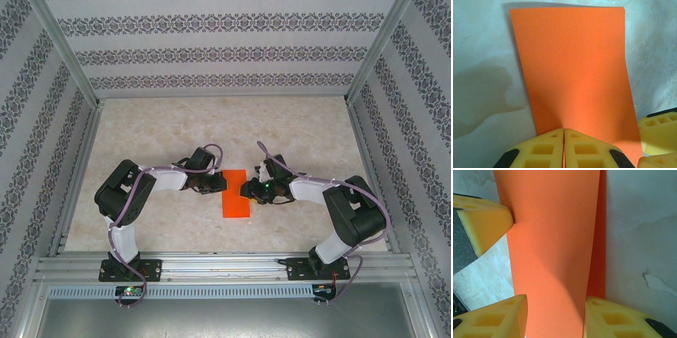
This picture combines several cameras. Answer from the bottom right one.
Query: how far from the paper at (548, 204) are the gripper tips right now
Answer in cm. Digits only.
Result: 6.0
